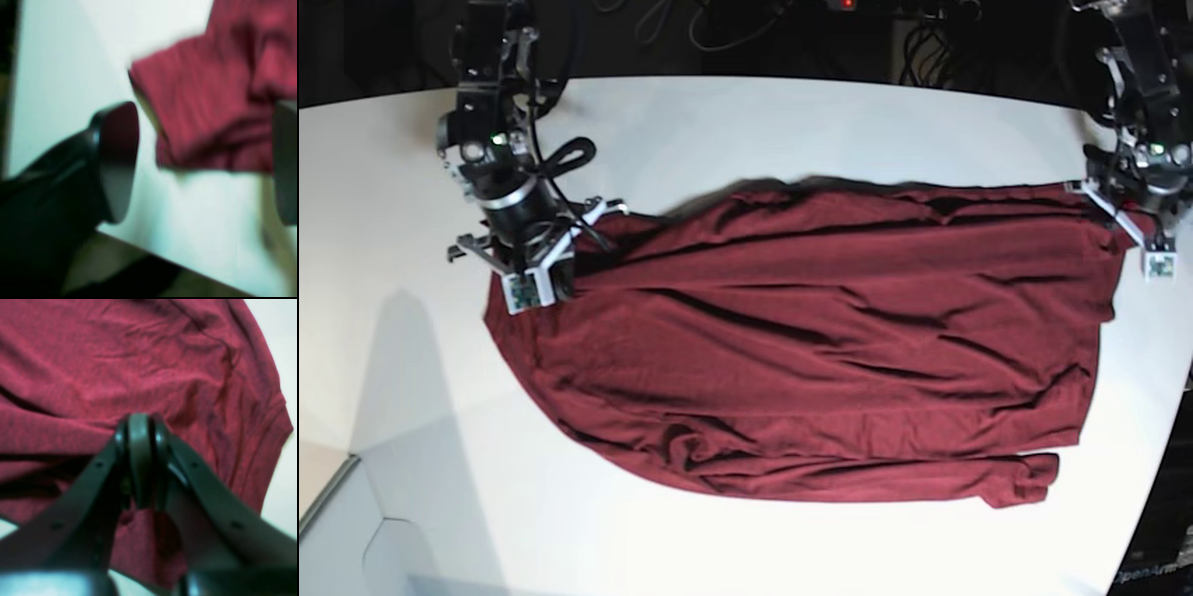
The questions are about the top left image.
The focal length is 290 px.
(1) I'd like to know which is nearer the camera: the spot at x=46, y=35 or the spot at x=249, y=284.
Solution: The spot at x=249, y=284 is closer to the camera.
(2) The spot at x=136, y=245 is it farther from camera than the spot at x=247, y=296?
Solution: Yes.
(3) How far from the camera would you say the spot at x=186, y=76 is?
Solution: I'd estimate 168 mm.
